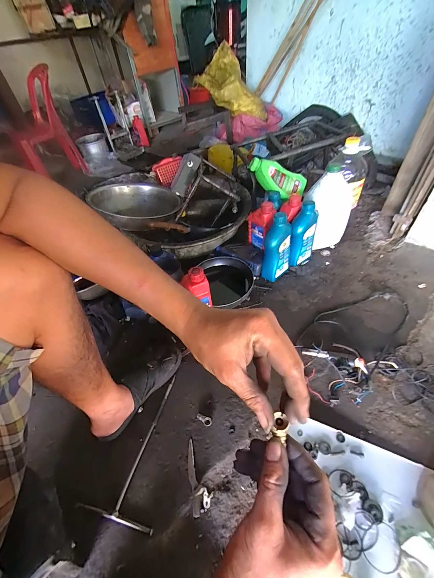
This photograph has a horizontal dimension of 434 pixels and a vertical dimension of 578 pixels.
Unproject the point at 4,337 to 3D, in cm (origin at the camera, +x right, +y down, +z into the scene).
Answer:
(-23.0, 5.3, 26.8)

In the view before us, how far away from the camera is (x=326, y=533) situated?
200mm

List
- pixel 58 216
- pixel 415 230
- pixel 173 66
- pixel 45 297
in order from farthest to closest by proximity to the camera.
pixel 173 66, pixel 415 230, pixel 45 297, pixel 58 216

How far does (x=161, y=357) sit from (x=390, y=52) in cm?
164.8

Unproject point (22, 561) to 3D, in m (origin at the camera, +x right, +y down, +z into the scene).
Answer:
(-0.282, 0.396, 0.358)

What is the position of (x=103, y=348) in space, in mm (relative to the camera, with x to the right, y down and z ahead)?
(-359, 188, 781)

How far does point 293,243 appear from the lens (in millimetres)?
915

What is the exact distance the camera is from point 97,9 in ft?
4.533

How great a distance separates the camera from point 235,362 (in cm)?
24.7

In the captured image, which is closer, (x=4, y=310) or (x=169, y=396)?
(x=4, y=310)

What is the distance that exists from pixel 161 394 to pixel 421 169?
1116 mm

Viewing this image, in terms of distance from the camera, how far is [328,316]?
77.9 centimetres

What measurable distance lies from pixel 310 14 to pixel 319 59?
18.6 cm

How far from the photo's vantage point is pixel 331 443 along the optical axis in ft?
1.779

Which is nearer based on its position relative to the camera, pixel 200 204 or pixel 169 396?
pixel 169 396

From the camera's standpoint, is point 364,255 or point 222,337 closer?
point 222,337

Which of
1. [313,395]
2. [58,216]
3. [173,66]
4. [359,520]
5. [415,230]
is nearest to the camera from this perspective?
[58,216]

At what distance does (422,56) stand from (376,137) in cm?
33.4

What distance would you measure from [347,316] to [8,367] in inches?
31.73

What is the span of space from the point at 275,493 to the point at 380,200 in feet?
4.446

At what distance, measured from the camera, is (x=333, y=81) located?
134.1 centimetres

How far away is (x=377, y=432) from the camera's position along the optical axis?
0.564 m

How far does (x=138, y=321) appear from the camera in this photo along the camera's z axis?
2.892 ft
